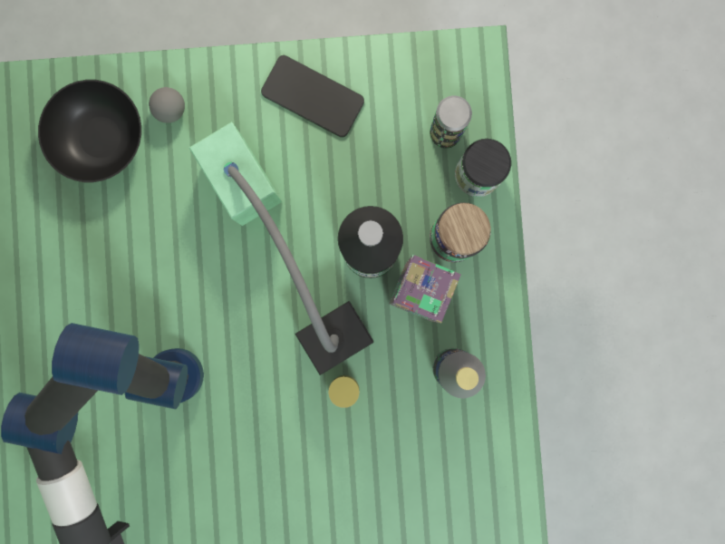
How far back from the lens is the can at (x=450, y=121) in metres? 1.17 meters
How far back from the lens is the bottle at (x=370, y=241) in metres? 0.98 meters
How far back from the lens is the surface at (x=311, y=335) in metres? 1.20 meters
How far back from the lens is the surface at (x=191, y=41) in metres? 2.09 meters
